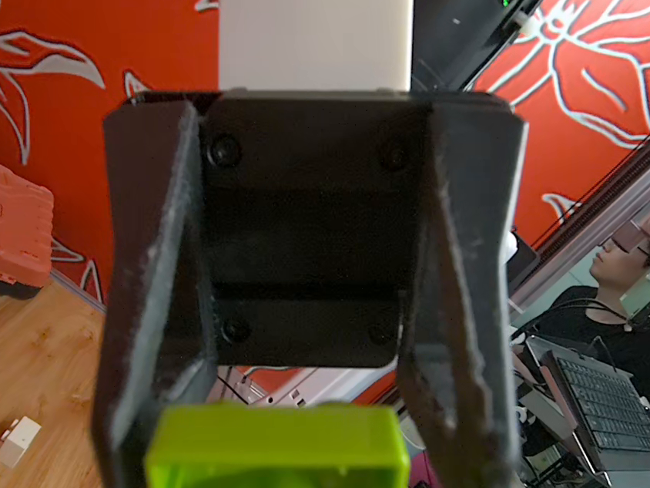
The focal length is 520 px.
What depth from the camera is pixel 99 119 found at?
2.425 feet

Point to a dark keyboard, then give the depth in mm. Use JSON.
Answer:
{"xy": [607, 405], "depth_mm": 763}

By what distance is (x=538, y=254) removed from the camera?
778 mm

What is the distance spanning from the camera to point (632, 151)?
752 mm

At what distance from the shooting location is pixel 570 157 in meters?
0.752

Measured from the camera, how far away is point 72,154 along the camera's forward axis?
0.752 m

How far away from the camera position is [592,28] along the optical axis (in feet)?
2.308

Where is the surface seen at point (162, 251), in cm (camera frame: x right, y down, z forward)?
(-3.0, 0.1, 9.2)

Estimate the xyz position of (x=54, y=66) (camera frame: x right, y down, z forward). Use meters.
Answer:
(-0.378, -0.228, 0.717)

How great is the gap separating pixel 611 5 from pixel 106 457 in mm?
784

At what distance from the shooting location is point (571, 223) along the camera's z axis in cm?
76.5

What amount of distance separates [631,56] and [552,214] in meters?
0.198

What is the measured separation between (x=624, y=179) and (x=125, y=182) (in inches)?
30.63

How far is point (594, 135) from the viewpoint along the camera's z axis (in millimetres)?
744
